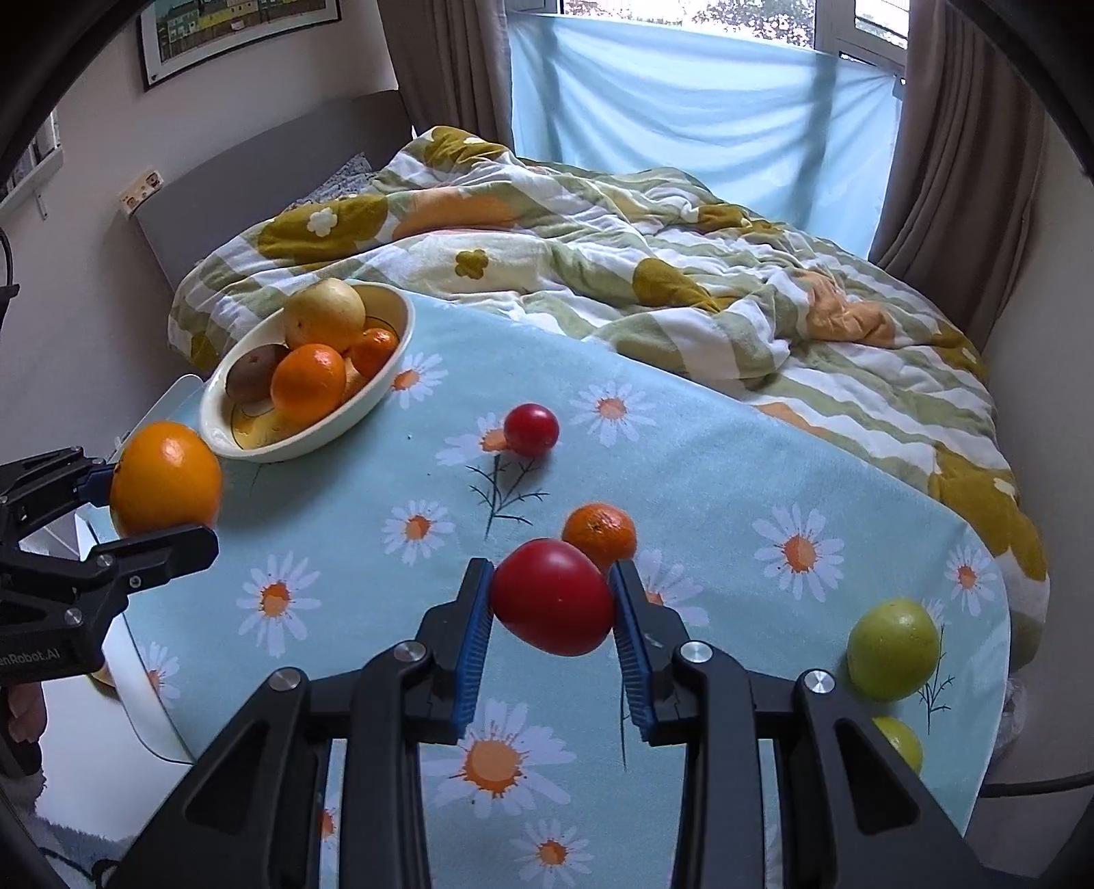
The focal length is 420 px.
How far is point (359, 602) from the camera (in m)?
0.200
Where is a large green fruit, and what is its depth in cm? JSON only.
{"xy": [883, 656], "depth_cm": 13.1}
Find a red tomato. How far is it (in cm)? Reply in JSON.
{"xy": [548, 593], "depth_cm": 10.2}
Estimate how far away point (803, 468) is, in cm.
23.4
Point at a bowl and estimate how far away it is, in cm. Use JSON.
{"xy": [389, 307], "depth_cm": 32.1}
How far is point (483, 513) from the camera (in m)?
0.230
